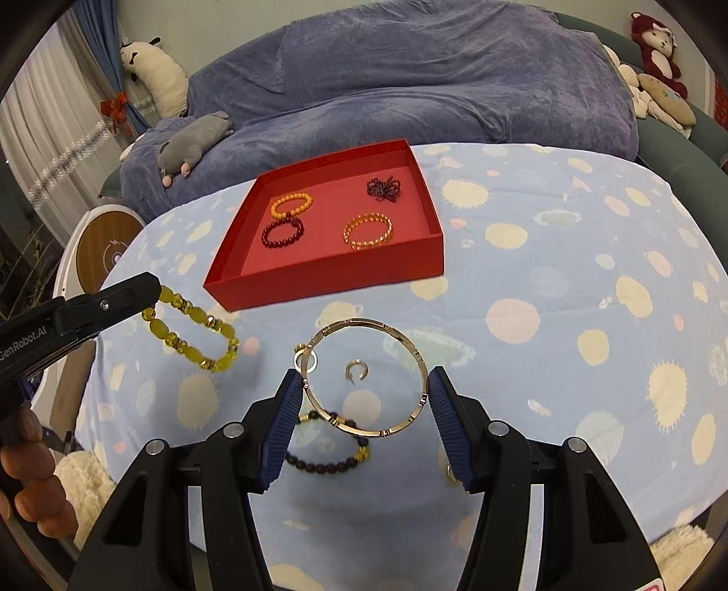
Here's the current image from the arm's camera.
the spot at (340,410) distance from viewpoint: 205 millimeters
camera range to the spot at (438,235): 217 millimeters
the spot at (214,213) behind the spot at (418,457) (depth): 297 millimeters
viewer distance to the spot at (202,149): 945 millimeters
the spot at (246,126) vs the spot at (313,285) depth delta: 865 millimeters
